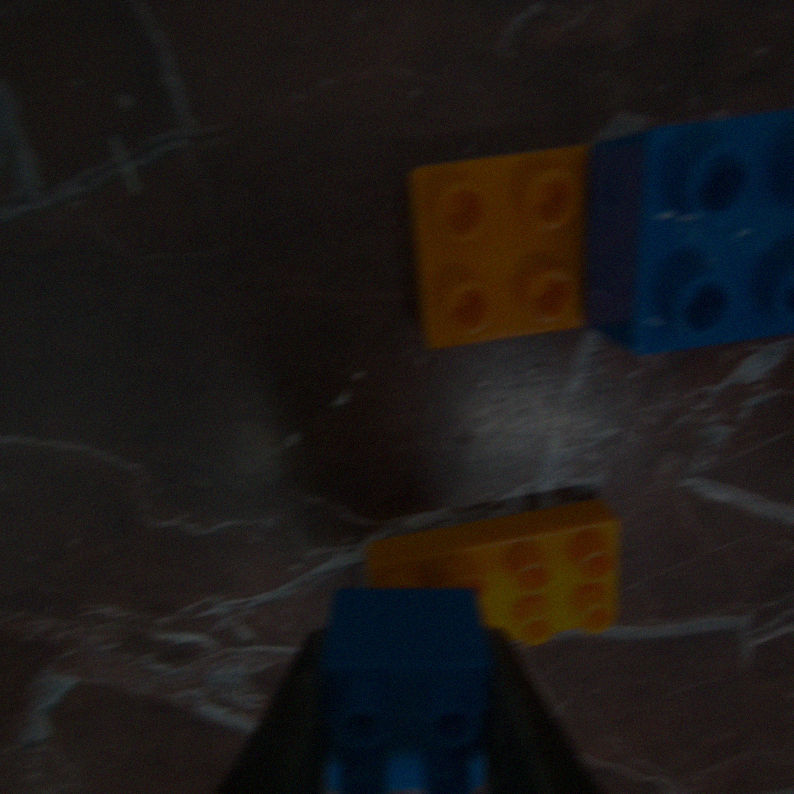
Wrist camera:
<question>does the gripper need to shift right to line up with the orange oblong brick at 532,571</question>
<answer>Yes</answer>
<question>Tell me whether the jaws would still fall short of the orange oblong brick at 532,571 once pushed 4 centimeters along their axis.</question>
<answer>No</answer>
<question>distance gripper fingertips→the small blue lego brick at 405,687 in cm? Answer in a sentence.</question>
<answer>The small blue lego brick at 405,687 is 1.4 centimeters away.</answer>
